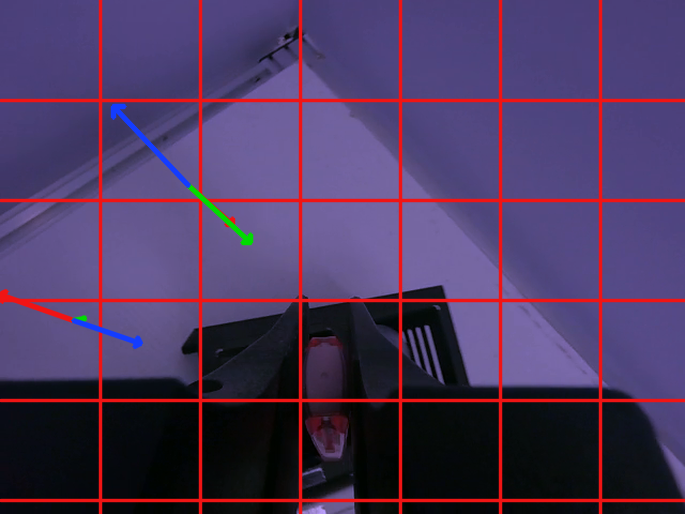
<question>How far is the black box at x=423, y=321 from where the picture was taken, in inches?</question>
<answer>Approx. 13.1 in.</answer>
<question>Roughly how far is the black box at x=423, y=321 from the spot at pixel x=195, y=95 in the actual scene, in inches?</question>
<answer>Approx. 13.4 in.</answer>
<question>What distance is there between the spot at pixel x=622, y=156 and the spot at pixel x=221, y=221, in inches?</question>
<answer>Approx. 15.3 in.</answer>
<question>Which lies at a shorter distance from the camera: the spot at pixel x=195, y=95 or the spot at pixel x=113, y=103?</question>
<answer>The spot at pixel x=113, y=103.</answer>
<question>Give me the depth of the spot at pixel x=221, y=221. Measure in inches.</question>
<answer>Approx. 15.9 in.</answer>
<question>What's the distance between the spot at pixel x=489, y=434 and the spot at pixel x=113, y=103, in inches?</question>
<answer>Approx. 16.9 in.</answer>
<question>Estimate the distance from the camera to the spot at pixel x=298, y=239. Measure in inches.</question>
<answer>Approx. 17.0 in.</answer>
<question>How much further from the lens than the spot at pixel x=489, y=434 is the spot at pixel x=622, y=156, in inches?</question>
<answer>Approx. 14.1 in.</answer>
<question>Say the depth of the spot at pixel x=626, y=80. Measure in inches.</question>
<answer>Approx. 13.7 in.</answer>
